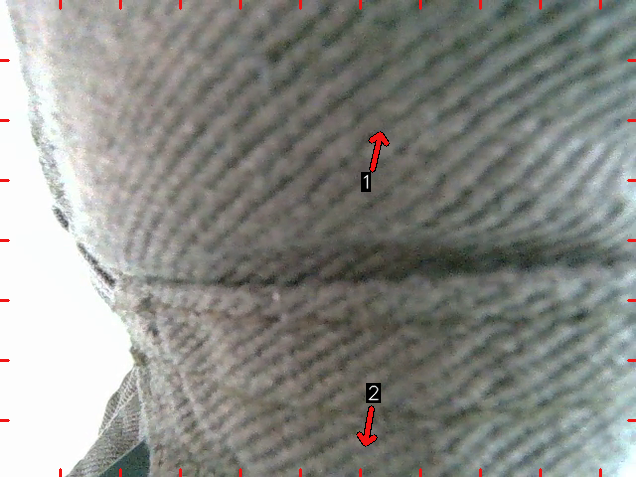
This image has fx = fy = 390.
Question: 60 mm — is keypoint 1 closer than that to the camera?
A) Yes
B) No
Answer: A

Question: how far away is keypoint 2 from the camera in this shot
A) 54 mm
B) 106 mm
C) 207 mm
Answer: A

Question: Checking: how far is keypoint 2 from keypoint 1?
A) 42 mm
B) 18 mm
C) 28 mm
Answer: A

